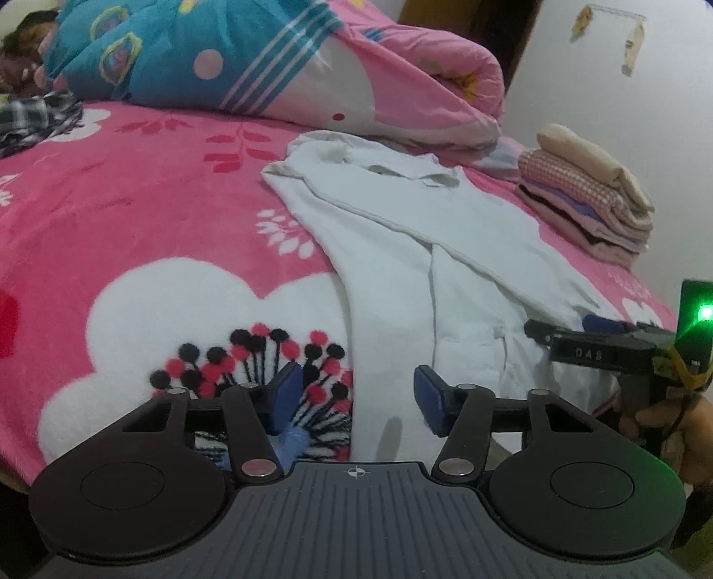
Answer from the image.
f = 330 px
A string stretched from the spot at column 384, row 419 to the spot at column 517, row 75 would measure 233 cm.
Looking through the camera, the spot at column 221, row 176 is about 30 cm away.
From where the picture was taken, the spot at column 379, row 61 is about 47 cm away.
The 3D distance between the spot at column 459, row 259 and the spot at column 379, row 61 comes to 41 cm.
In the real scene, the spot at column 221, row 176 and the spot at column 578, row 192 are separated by 60 cm, point to point.
